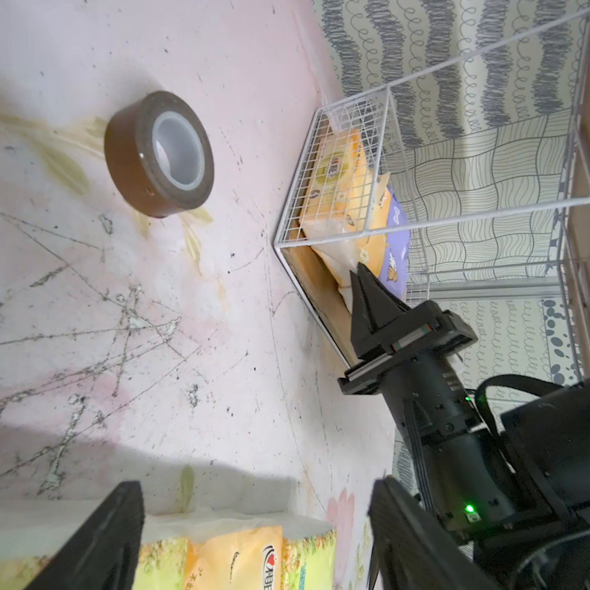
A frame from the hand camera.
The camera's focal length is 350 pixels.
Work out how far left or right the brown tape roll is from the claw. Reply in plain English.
Lining my fingers up with the brown tape roll takes a sideways move of 2.1 inches left.
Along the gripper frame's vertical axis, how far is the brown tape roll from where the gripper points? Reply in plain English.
The TCP, moving up or down in the tool frame to center on the brown tape roll, needs to go 2.8 inches up.
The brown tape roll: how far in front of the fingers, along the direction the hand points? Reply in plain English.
In the gripper's forward direction, the gap from the tips to the brown tape roll measures 5.4 inches.
